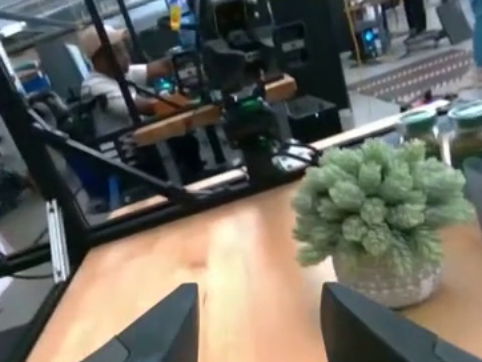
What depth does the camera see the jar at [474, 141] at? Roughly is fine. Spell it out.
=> forty-five centimetres
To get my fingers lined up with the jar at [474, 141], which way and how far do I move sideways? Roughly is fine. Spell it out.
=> twenty-five centimetres to the right
